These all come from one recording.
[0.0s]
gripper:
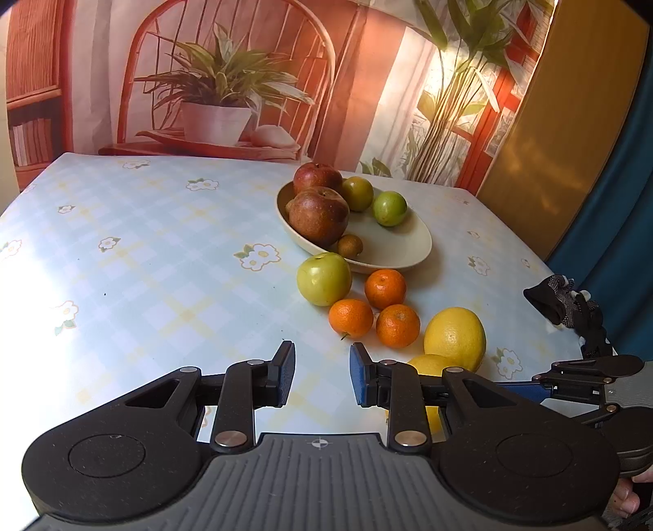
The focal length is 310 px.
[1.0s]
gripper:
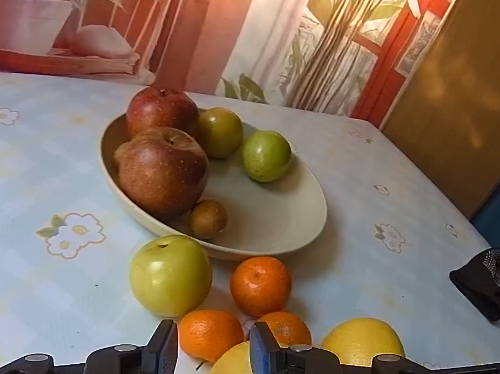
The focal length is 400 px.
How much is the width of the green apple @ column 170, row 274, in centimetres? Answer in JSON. {"value_cm": 4.7}
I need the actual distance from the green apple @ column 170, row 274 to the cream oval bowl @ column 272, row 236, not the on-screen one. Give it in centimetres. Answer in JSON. {"value_cm": 13.1}
